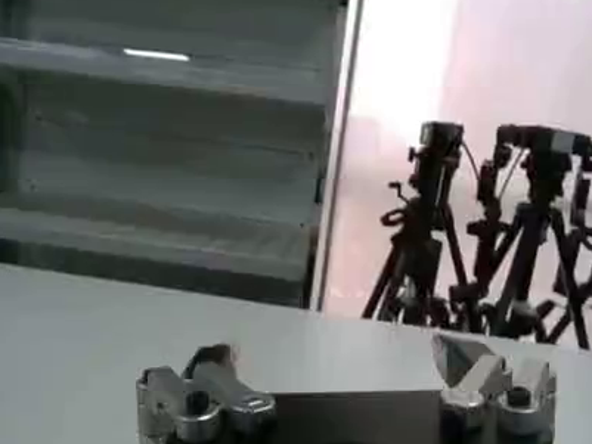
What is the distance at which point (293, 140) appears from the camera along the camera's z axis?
1.359 m

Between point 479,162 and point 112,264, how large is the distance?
1131 millimetres

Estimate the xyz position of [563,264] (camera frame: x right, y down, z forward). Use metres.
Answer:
(0.652, 0.104, 1.140)

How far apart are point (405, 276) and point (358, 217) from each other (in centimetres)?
32.7

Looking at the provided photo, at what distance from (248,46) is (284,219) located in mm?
480

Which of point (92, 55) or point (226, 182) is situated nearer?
point (92, 55)

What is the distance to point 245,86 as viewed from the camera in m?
0.988

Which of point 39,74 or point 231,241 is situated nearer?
point 231,241

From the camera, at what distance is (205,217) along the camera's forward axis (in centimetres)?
134.9

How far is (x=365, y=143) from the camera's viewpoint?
4.588 ft

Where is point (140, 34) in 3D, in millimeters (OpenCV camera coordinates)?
(-424, -514, 1401)

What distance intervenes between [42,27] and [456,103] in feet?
3.956

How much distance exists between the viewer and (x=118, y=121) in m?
1.418

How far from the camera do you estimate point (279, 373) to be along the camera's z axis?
412mm

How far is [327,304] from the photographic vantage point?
4.673 ft

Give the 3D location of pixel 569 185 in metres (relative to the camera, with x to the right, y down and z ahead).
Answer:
(0.703, -0.095, 1.212)

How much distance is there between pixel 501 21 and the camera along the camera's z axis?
1.431 m

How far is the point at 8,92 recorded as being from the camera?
1.421 meters

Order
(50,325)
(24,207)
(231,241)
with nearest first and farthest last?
(50,325), (231,241), (24,207)

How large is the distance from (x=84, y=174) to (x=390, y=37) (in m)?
0.958

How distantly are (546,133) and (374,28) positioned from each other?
1.915 feet

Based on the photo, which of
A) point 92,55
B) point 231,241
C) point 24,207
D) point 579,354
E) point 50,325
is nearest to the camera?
point 50,325
